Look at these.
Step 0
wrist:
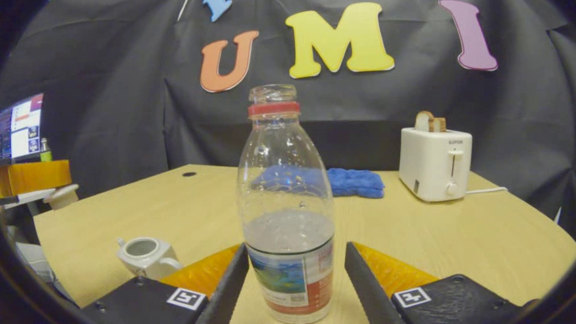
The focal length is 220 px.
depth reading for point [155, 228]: 35.0 cm
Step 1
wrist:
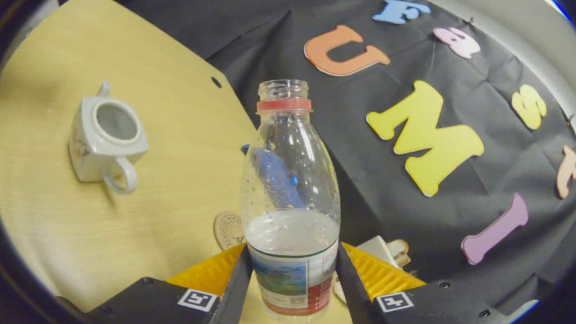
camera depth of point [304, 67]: 80.8 cm
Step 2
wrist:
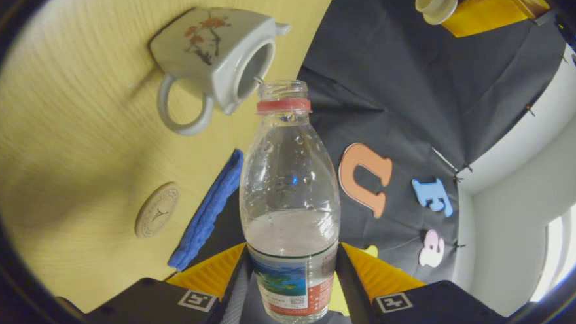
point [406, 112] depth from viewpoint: 114.6 cm
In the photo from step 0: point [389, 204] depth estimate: 42.6 cm
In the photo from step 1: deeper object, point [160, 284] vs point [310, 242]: point [310, 242]
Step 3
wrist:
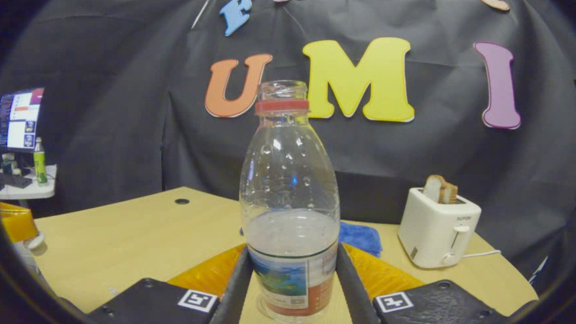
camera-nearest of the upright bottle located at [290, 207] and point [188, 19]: the upright bottle located at [290, 207]
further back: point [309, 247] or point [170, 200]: point [170, 200]
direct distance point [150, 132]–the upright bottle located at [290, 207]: 123.9 cm
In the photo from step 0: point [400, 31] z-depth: 48.7 cm
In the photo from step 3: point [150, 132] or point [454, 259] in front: point [454, 259]
